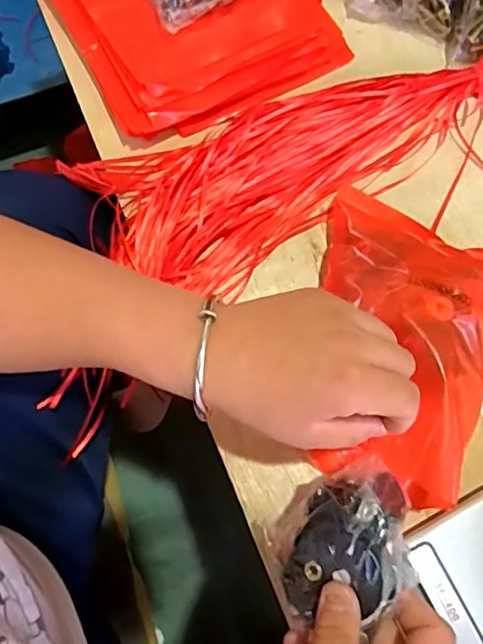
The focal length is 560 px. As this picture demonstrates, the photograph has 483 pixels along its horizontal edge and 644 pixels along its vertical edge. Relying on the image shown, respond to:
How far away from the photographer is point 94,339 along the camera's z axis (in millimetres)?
299

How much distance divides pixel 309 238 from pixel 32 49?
0.58 m

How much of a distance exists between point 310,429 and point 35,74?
68.6 centimetres

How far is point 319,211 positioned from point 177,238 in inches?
4.38

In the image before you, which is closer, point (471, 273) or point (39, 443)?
point (471, 273)

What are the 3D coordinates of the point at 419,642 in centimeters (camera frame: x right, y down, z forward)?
(8.8, 15.7, 28.3)

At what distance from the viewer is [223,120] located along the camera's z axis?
1.446ft

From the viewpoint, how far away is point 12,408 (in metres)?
0.40

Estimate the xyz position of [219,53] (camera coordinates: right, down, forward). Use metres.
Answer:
(-0.018, -0.215, 0.430)

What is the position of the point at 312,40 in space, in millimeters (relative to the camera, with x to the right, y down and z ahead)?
(57, -225, 429)

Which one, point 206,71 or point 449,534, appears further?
point 206,71

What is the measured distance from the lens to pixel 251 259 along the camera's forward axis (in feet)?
1.35

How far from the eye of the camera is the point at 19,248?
0.31 m

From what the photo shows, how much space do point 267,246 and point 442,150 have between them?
0.16 meters

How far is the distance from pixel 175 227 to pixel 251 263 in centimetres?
6.3

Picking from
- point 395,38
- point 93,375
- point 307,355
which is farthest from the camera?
point 395,38

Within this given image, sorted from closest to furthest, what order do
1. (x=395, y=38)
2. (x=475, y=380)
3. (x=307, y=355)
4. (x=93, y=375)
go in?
1. (x=307, y=355)
2. (x=475, y=380)
3. (x=93, y=375)
4. (x=395, y=38)

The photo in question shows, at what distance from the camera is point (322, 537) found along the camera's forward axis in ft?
1.03

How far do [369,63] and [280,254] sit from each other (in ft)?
0.62

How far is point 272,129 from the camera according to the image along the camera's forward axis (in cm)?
42.6

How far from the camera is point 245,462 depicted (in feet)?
1.26

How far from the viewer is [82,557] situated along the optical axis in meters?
0.48

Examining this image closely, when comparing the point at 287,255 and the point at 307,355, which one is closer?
the point at 307,355
